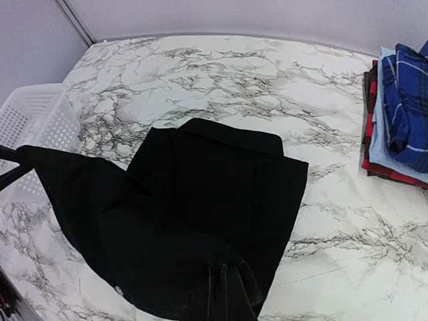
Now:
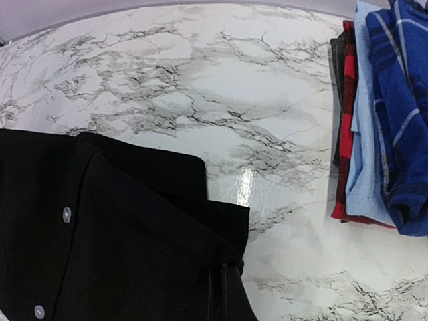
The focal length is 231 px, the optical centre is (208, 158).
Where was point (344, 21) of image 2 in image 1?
[373, 60]
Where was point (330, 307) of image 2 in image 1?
[363, 229]
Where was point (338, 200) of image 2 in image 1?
[365, 158]
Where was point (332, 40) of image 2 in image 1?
[364, 72]
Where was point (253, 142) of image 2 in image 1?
[317, 128]
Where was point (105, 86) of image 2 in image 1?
[217, 85]
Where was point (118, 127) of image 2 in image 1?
[231, 111]
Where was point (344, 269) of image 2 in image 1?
[370, 205]
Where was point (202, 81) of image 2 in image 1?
[286, 91]
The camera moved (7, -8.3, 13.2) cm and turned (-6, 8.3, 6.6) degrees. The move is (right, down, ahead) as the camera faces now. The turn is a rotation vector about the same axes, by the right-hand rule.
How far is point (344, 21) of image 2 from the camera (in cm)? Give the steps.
Match in image 1: (373, 60)
Lens distortion: too large to triangulate
Depth by eye ≈ 20.2 cm
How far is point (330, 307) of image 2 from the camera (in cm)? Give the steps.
Match in image 1: (363, 229)
Lens distortion: too large to triangulate
Depth by eye ≈ 14.9 cm
